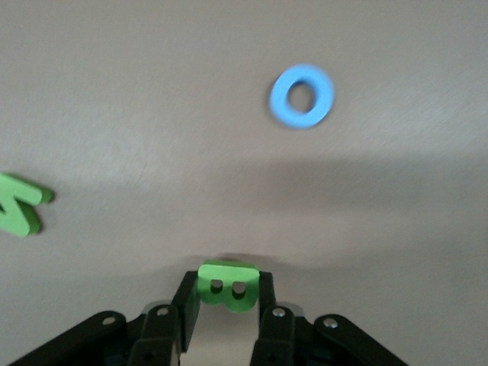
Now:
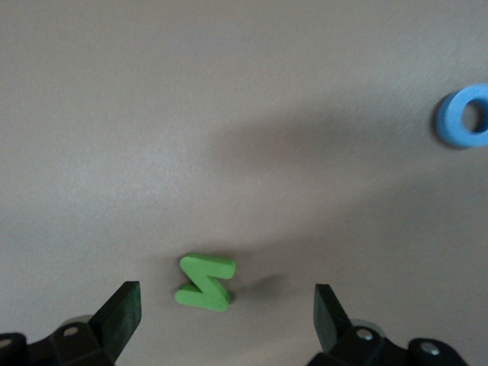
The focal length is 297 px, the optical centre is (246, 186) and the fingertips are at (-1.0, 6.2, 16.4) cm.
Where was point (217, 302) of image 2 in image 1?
[20, 226]
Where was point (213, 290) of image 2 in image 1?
[18, 213]
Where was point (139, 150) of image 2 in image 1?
out of view
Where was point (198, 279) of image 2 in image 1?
[4, 198]
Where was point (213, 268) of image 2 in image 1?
[22, 191]
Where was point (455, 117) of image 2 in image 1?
[281, 97]
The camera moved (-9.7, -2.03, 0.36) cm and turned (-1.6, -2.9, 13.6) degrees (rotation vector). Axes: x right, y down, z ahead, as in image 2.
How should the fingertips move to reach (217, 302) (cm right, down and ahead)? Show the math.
In image 1: (20, 226)
Lens distortion: small
Without the rotation = (20, 226) rotated by (1.6, 2.9, -13.6) degrees = (58, 265)
Shift in x = 58 - 217 = -159 px
Pixels from centre = 58 - 246 = -188 px
Depth = (focal length * move right - pixels from centre * move ahead) / shift = (297 * (-9.7) - (-188) * 0.36) / (-159) = (-2880.9 - (-67.68)) / (-159) = -2813.22 / (-159) = 17.7 cm
Right of the camera = (x - centre x) * depth / focal length = (217 - 246) * 17.7 / 297 = -1.7 cm
Down from the camera = (y - centre y) * depth / focal length = (302 - 186) * 17.7 / 297 = 6.9 cm
Offset = (right, down, depth) - fingertips = (-1.7, 6.9, 17.7) - (-1.0, 6.2, 16.4) = (-0.7, 0.7, 1.3) cm
Between the fingers? maybe
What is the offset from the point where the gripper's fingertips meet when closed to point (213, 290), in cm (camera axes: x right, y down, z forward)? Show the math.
In image 1: (18, 213)
Lens distortion: small
Without the rotation = (18, 213) rotated by (1.6, 2.9, -13.6) degrees = (53, 253)
Shift in x = 53 - 213 = -160 px
Pixels from centre = 53 - 246 = -193 px
Depth = (focal length * move right - pixels from centre * move ahead) / shift = (297 * (-9.7) - (-193) * 0.36) / (-160) = (-2880.9 - (-69.48)) / (-160) = -2811.42 / (-160) = 17.6 cm
Right of the camera = (x - centre x) * depth / focal length = (213 - 246) * 17.6 / 297 = -2.0 cm
Down from the camera = (y - centre y) * depth / focal length = (290 - 186) * 17.6 / 297 = 6.2 cm
Offset = (right, down, depth) - fingertips = (-2.0, 6.2, 17.6) - (-1.0, 6.2, 16.4) = (-1.0, 0.0, 1.2) cm
Between the fingers? maybe
